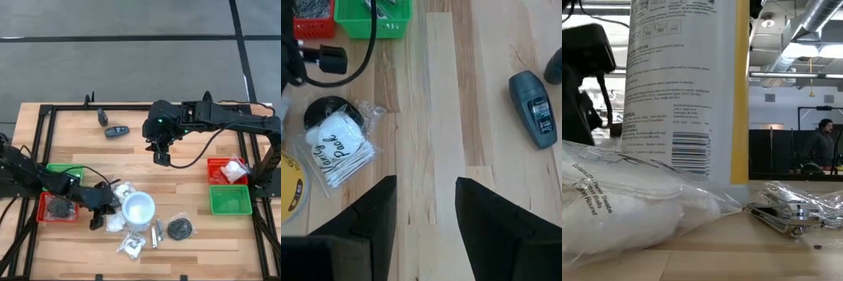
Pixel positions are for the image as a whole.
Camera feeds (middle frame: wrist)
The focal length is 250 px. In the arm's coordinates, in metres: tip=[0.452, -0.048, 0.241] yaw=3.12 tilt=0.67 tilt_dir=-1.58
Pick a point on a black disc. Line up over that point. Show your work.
Black disc: at (325, 106)
Where the gripper would land: (411, 211)
Offset right in the picture ≈ -0.127 m
Offset up in the picture ≈ 0.148 m
Picture right, in the arm's axes = (cos(yaw), sin(yaw)) = (cos(3.12), sin(3.12)) = (-1.000, 0.022)
Picture up, in the arm's axes = (-sin(yaw), cos(yaw)) = (-0.022, -1.000)
Move = offset right * picture right + offset up * picture up = -0.127 * (-1.000, 0.022) + 0.148 * (-0.022, -1.000) = (0.124, -0.151) m
Target = tip + move = (0.452, -0.048) + (0.124, -0.151) = (0.576, -0.199) m
Length of the move = sqrt(0.124^2 + (-0.151)^2) = 0.195 m
Lined up to begin with (within 0.02 m)? 0.195 >= 0.02, so no
